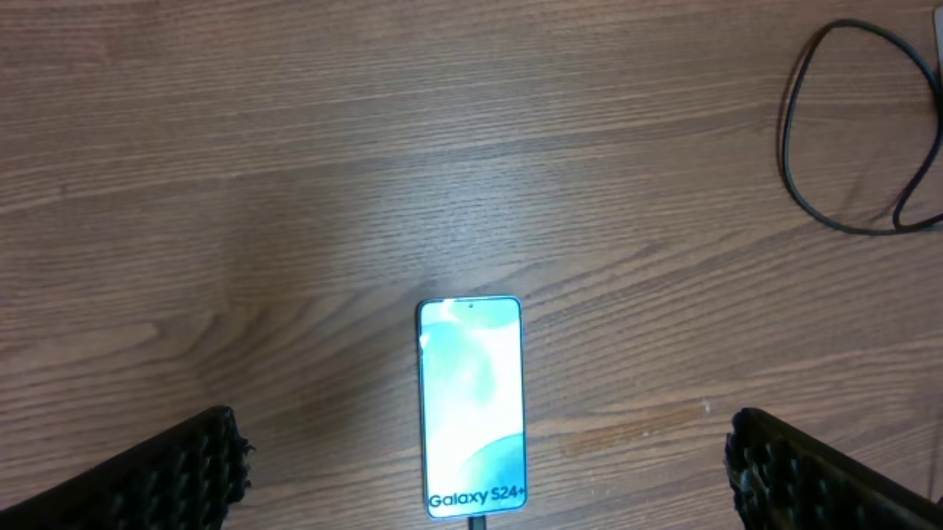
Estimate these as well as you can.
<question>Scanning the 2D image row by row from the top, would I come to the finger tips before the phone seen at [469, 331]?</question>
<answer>no</answer>
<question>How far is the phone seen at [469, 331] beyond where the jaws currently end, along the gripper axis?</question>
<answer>about 21.6cm</answer>
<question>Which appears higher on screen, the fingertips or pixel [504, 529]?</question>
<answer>the fingertips</answer>
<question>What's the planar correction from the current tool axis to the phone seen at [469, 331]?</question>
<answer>left by 0.2cm; down by 12.1cm</answer>
